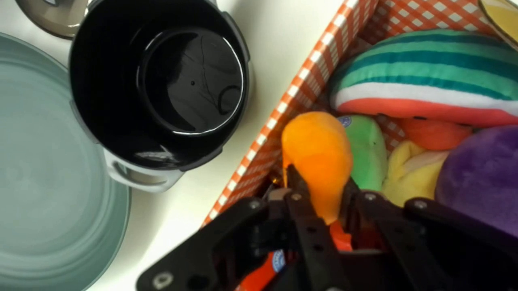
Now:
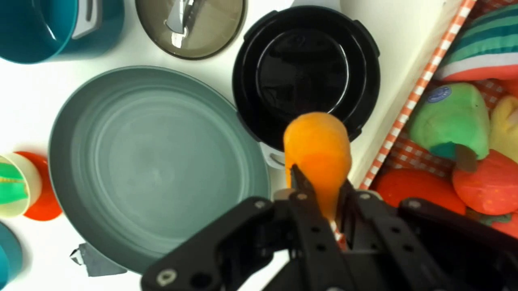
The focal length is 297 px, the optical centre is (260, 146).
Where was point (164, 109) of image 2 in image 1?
[24, 92]
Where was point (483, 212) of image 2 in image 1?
hidden
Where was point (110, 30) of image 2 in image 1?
out of view
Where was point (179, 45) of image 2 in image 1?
[53, 19]
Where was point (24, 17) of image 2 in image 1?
out of view
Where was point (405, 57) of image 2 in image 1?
hidden
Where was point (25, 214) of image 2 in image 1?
out of view
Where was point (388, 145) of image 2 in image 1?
[242, 170]
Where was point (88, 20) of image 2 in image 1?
out of view
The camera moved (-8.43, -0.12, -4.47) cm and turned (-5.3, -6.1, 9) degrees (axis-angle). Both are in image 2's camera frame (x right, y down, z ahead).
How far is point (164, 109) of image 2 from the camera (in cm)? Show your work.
In image 1: (24, 92)
Lens distortion: small
Corrected for the turn = (24, 92) rotated by (5.3, 6.1, -9) degrees = (62, 102)
Disparity in x = 62 - 164 = -102 px
Pixels from centre = 62 - 260 = -198 px
Depth = (focal length * move right - pixels from centre * move ahead) / disparity = (297 * (-8.43) - (-198) * (-4.47)) / (-102) = (-2503.71 - 885.06) / (-102) = -3388.77 / (-102) = 33.2 cm
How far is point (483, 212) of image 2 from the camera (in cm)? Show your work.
In image 1: hidden, so can't triangulate
Depth by eye ~ 23.4 cm
